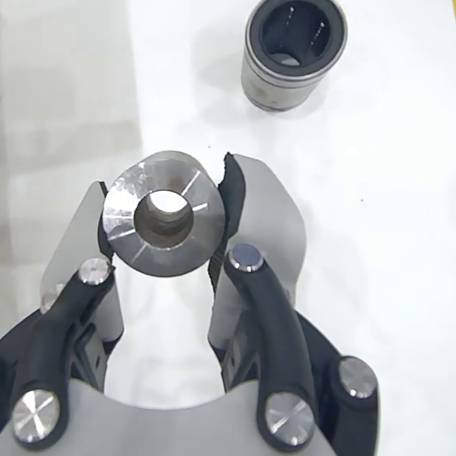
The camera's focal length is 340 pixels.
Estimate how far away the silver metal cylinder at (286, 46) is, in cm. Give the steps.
True span ~ 5.1 cm
Edge pixels: (249, 16), (323, 76)
Apparent span = sqrt((323 - 249)**2 + (76 - 16)**2) = 95 px
Depth = focal length * true span / apparent span = 340 * 5.1 / 95 = 18.3 cm
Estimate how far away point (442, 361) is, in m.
0.217
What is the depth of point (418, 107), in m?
0.221
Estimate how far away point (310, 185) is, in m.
0.234
